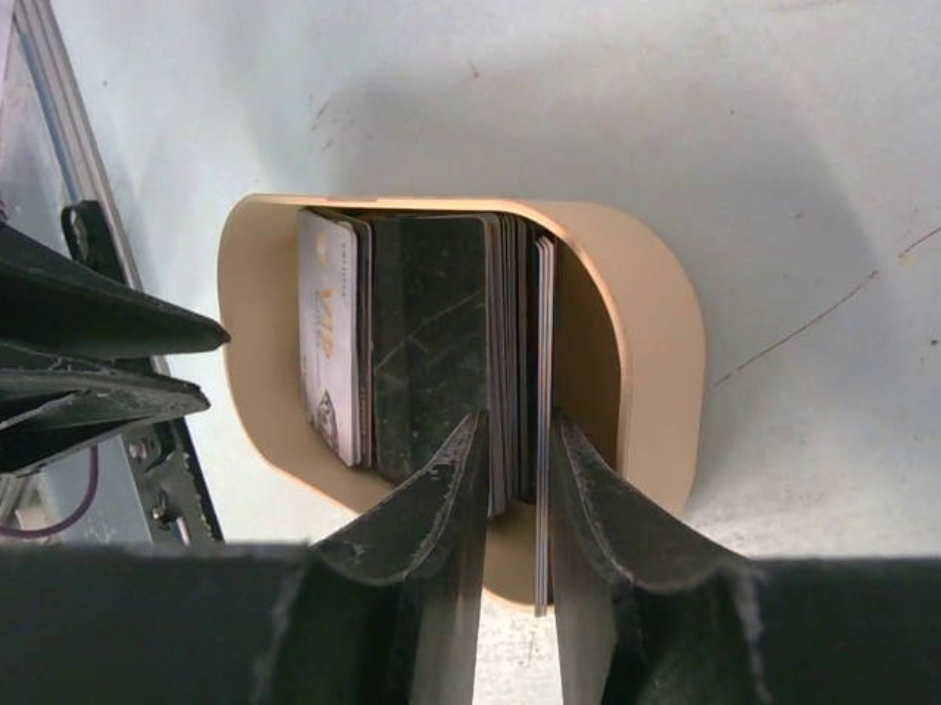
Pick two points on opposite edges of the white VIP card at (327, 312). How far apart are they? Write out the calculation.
True size ≈ 8.4 cm
Opposite edges: (326, 219), (330, 445)
Size in the image = √((330 - 326)² + (445 - 219)²) = 226 px
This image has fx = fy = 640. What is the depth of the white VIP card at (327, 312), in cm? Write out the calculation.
Distance = focal length × true size / size in the image = 640 × 8.4 / 226 = 23.8 cm
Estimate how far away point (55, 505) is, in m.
0.744
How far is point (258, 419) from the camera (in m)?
0.251
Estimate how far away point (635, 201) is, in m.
0.167
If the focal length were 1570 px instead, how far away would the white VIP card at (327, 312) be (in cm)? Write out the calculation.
Distance = focal length × true size / size in the image = 1570 × 8.4 / 226 = 58.4 cm
